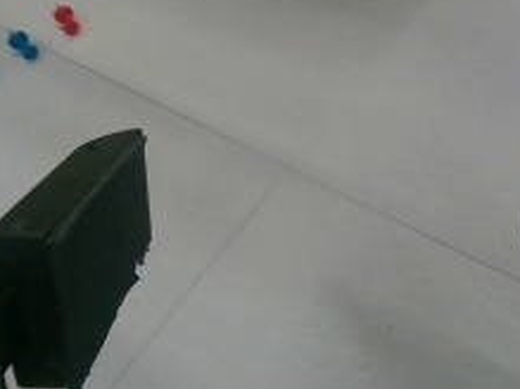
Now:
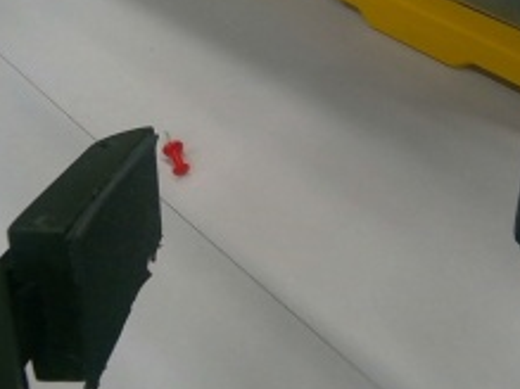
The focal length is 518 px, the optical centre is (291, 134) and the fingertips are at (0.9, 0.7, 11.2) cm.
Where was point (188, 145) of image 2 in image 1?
[80, 14]
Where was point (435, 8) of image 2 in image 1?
out of view
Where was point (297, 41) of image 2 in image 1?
out of view
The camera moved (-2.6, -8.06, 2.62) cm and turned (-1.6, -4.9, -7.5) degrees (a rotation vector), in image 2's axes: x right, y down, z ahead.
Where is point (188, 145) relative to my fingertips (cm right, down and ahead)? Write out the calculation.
Match in image 1: (80, 14)
Lens distortion: small
Without the rotation = (80, 14) rotated by (1.6, 4.9, 7.5) degrees = (146, -21)
Disparity in y = -21 − 145 = -166 px
Pixels from centre = -21 − 134 = -155 px
Depth = (focal length × move down − pixels from centre × move ahead) ÷ disparity = (518 × (-8.06) − (-155) × 2.62) ÷ (-166) = (-4175.08 − (-406.1)) ÷ (-166) = -3768.98 ÷ (-166) = 22.7 cm
Right of the camera = (x − centre x) × depth ÷ focal length = (188 − 291) × 22.7 ÷ 518 = -4.5 cm
Down from the camera = (y − centre y) × depth ÷ focal length = (145 − 134) × 22.7 ÷ 518 = 0.5 cm
Offset = (right, down, depth) − fingertips = (-4.5, 0.5, 22.7) − (0.9, 0.7, 11.2) = (-5.4, -0.2, 11.5) cm
Would closing now pinch that exact spot? no
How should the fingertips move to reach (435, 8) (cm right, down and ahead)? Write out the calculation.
Match in image 1: out of view, so can't triangulate
Depth by eye ≈ 23.6 cm
Right of the camera = (x − centre x) × depth ÷ focal length = (435 − 291) × 23.6 ÷ 518 = 6.6 cm
Down from the camera = (y − centre y) × depth ÷ focal length = (8 − 134) × 23.6 ÷ 518 = -5.7 cm
Offset = (right, down, depth) − fingertips = (6.6, -5.7, 23.6) − (0.9, 0.7, 11.2) = (5.7, -6.4, 12.4) cm
Would closing now pinch that exact spot? no
